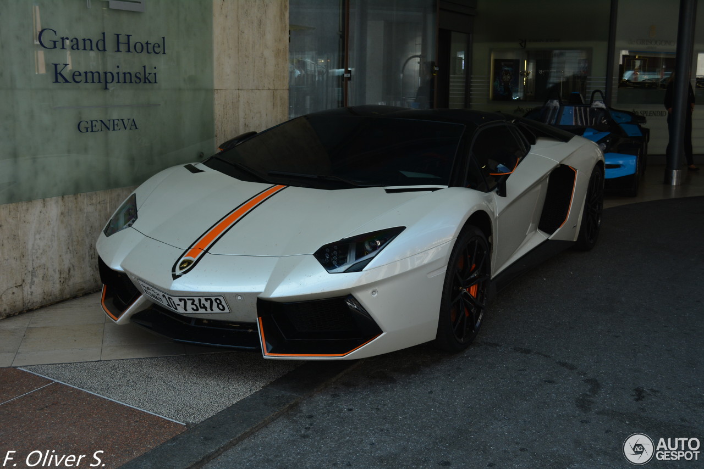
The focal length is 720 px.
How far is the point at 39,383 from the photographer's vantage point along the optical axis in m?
3.28

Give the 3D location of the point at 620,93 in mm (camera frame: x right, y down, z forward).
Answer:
(4790, -2520, 12883)

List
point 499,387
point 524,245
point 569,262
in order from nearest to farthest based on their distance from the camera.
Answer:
point 499,387 < point 524,245 < point 569,262

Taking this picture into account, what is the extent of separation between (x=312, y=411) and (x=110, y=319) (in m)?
1.30

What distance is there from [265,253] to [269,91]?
348 centimetres

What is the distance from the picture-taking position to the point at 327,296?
9.93 ft

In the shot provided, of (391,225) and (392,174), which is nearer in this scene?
(391,225)

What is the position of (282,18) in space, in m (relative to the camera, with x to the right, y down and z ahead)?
(-0.62, -1.91, 6.38)

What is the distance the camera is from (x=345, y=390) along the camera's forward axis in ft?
10.8

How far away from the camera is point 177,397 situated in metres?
3.16

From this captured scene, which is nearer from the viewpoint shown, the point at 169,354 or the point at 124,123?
the point at 169,354

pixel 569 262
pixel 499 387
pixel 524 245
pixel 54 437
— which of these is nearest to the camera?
pixel 54 437

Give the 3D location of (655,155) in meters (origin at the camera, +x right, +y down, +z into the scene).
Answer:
(5.33, -1.39, 12.67)

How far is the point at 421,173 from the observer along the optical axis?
384 centimetres

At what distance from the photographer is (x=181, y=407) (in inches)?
121

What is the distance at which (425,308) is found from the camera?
3271 mm

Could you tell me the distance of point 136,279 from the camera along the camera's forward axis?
11.0 ft

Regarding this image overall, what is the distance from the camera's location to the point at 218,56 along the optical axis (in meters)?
5.76

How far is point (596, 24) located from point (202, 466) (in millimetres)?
12236

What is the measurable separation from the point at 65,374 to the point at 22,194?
1424mm

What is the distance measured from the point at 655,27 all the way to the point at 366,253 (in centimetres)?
1161

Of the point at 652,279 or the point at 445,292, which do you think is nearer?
the point at 445,292

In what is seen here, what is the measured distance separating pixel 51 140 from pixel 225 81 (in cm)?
177
